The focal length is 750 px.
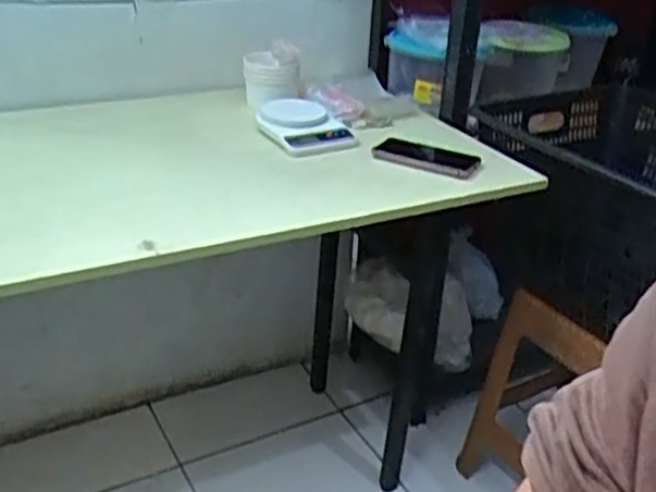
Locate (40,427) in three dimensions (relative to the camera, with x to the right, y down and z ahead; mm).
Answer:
(-722, 455, 1884)

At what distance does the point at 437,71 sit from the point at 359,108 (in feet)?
1.051

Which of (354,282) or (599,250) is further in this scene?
(354,282)

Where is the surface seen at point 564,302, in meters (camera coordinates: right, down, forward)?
(0.527, 0.125, 1.677)

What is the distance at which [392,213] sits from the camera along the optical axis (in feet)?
3.727

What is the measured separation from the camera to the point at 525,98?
5.287 feet

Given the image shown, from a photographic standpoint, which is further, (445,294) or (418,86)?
(445,294)

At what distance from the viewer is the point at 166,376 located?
6.474 feet

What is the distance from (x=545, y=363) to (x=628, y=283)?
29.7cm

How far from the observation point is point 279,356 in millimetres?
2195

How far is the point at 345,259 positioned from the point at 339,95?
1.649 feet

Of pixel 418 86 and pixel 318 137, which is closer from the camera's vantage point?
pixel 318 137

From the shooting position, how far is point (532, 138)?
158.9 centimetres

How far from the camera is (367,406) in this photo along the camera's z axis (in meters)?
1.977

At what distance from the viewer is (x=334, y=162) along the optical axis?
1.277 m

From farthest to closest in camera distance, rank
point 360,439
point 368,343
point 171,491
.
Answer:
1. point 368,343
2. point 360,439
3. point 171,491

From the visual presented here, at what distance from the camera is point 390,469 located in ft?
5.608

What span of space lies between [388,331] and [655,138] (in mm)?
839

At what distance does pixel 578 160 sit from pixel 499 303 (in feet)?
2.105

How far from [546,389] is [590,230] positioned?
433mm

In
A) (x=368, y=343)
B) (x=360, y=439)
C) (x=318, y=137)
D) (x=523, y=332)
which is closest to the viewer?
(x=318, y=137)

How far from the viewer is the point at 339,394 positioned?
6.580 feet

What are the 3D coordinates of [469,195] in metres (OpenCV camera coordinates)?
(0.224, -0.080, 1.190)
